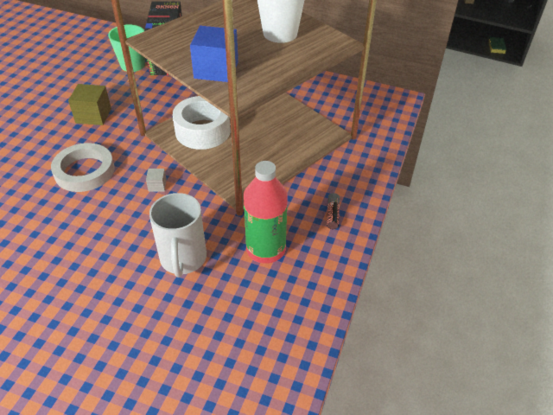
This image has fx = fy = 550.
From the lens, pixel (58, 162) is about 104.7 cm away.
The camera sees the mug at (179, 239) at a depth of 84.0 cm.
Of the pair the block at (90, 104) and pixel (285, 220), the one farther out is the block at (90, 104).
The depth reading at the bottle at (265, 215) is 83.4 cm.
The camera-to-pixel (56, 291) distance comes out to 87.9 cm.
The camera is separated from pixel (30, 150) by 110.5 cm.
